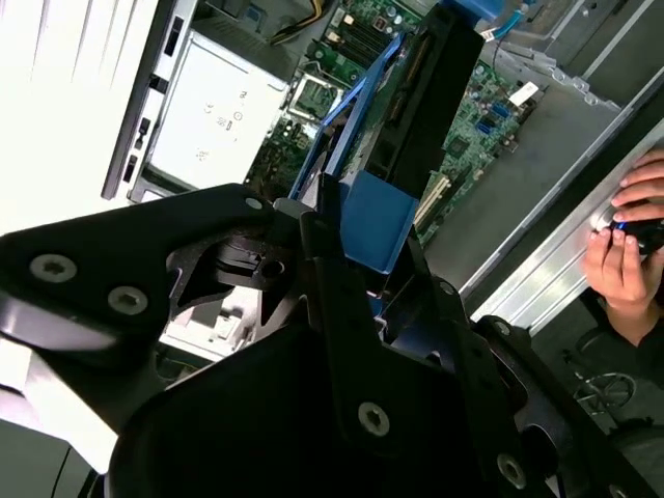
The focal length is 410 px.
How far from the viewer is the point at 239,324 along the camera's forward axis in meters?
0.637

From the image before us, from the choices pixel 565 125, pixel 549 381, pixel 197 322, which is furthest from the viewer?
pixel 197 322

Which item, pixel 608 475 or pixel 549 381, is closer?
pixel 608 475

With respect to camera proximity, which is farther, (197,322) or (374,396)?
(197,322)

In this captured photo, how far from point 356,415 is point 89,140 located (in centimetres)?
34.1

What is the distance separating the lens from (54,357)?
0.064 m

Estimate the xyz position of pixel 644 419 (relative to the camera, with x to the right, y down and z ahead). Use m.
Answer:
(1.305, 0.717, 1.686)

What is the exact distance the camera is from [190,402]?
0.062m

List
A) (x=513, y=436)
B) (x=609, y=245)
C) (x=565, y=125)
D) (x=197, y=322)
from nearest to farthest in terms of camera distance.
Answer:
(x=513, y=436) → (x=565, y=125) → (x=197, y=322) → (x=609, y=245)

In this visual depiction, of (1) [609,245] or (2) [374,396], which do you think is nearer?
(2) [374,396]

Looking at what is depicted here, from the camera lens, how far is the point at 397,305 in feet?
0.427

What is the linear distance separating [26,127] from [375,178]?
32.5 centimetres

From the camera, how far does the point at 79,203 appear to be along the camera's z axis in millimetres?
355

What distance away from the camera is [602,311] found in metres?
1.013

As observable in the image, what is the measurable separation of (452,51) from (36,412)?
158 mm

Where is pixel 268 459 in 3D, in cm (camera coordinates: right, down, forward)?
(-0.9, 3.1, 6.0)

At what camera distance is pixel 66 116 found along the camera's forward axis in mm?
314

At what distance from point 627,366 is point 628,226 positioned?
0.487m

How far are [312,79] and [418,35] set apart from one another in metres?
0.296

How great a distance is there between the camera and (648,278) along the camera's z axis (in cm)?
55.5

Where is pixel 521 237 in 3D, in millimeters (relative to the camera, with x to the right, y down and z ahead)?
(173, -9, 371)

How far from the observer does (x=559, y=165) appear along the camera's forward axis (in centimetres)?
36.3

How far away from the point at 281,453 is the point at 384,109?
4.62 inches
